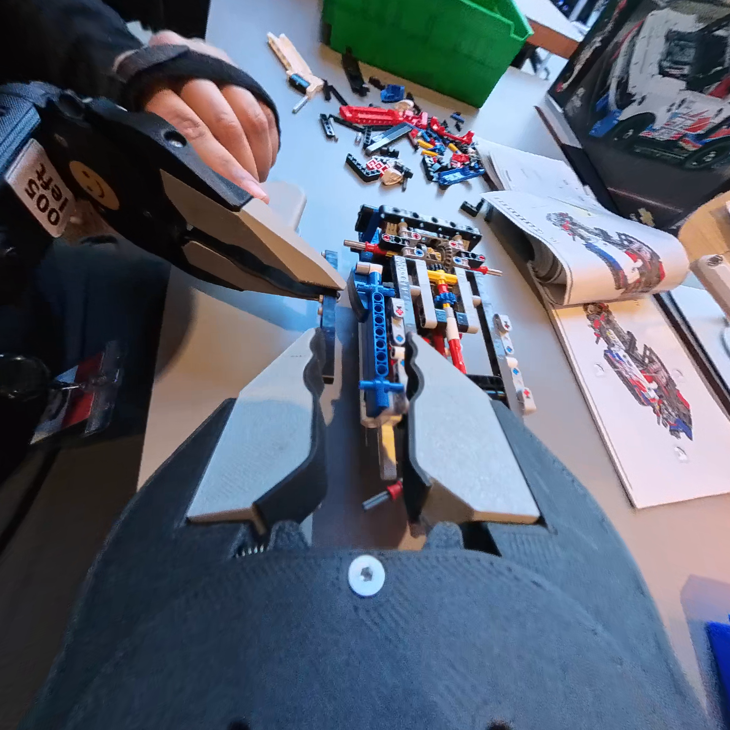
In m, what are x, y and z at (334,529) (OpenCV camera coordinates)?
(-0.019, 0.101, 0.188)

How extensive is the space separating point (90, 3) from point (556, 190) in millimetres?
541

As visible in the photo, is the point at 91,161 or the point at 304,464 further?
the point at 91,161

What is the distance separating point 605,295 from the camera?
0.340 metres

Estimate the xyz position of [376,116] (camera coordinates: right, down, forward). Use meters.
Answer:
(0.015, -0.325, 0.401)

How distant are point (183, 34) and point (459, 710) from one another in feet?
4.634

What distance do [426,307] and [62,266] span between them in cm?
35.6

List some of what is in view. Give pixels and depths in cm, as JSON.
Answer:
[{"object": "table", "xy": [245, 335], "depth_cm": 22.7}, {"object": "chassis", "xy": [426, 300], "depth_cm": 19.8}]

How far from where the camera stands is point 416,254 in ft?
0.713

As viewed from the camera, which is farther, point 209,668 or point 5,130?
point 5,130

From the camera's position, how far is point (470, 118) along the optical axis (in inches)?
19.70

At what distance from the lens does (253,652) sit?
0.137 feet

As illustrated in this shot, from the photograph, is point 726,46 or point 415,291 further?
point 726,46

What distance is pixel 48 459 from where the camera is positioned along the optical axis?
0.230m

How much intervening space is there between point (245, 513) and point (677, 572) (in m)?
0.354

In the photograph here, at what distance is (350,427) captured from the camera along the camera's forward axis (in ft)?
0.720

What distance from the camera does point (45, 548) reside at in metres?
0.214

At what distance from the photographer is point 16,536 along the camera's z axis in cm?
21.0
